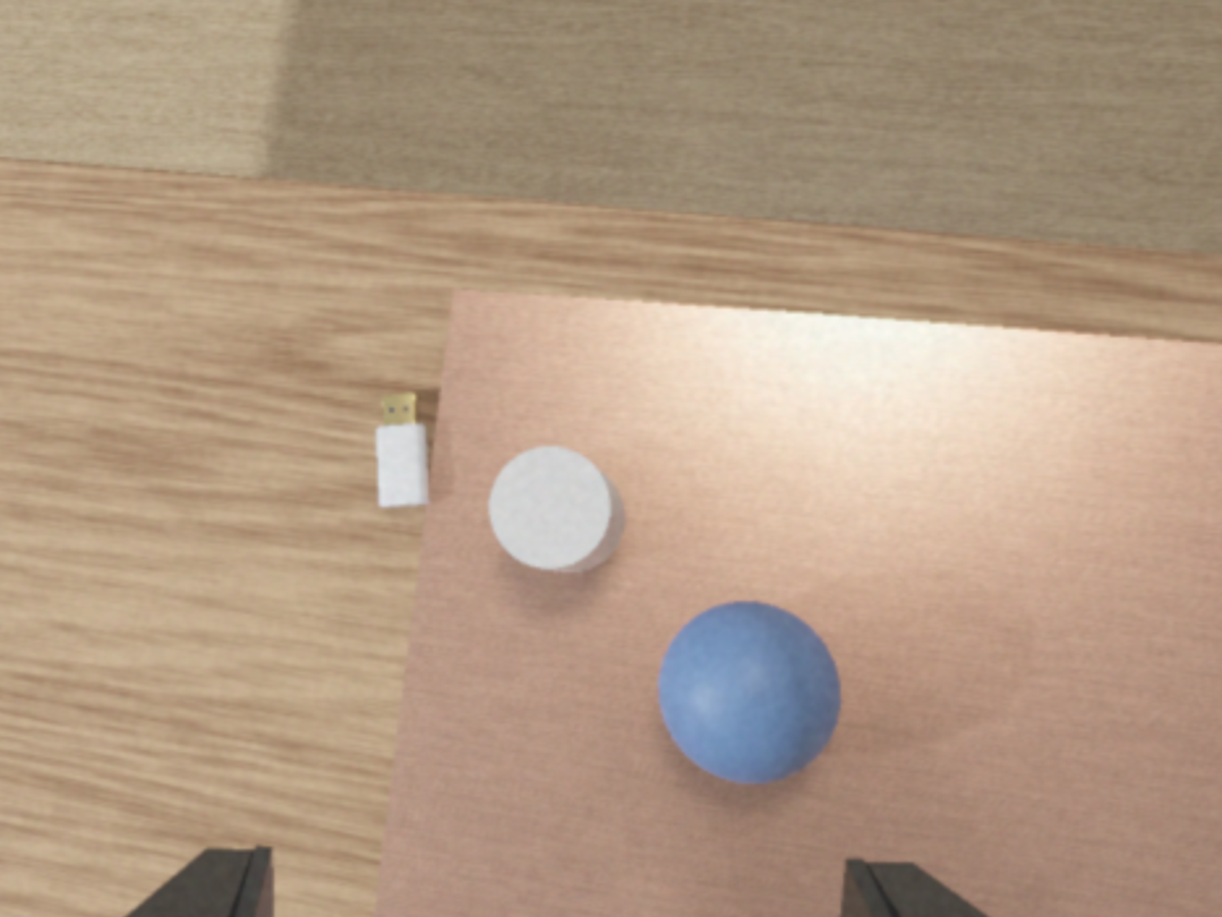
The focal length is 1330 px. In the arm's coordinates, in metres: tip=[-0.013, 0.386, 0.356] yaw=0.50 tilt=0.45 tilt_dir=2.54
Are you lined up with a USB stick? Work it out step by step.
USB stick: pixel (403, 453)
Going straight down, the gripper lands at: (693, 719)
Gap right in the picture ≈ -0.105 m
Gap up in the picture ≈ 0.087 m
Picture right, in the arm's axes = (cos(yaw), sin(yaw)) = (cos(0.50), sin(0.50)) = (0.878, 0.479)
Picture up, in the arm's axes = (-sin(yaw), cos(yaw)) = (-0.479, 0.878)
Move = gap right × picture right + gap up × picture up = -0.105 × (0.878, 0.479) + 0.087 × (-0.479, 0.878) = (-0.134, 0.026) m
Goal = tip + move = (-0.013, 0.386) + (-0.134, 0.026) = (-0.147, 0.412) m
Length of the move = √((-0.134)² + 0.026²) = 0.136 m
Lined up (within 0.02 m)? 0.136 ≥ 0.02, so no
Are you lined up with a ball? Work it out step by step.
Ball: pixel (750, 693)
Going straight down, the gripper lands at: (693, 719)
Gap right in the picture ≈ 0.017 m
Gap up in the picture ≈ 0.009 m
Picture right, in the arm's axes = (cos(yaw), sin(yaw)) = (cos(0.50), sin(0.50)) = (0.878, 0.479)
Picture up, in the arm's axes = (-sin(yaw), cos(yaw)) = (-0.479, 0.878)
Move = gap right × picture right + gap up × picture up = 0.017 × (0.878, 0.479) + 0.009 × (-0.479, 0.878) = (0.011, 0.016) m
Goal = tip + move = (-0.013, 0.386) + (0.011, 0.016) = (-0.002, 0.402) m
Length of the move = √(0.011² + 0.016²) = 0.019 m
Lined up (within 0.02 m)? 0.019 < 0.02, so yes
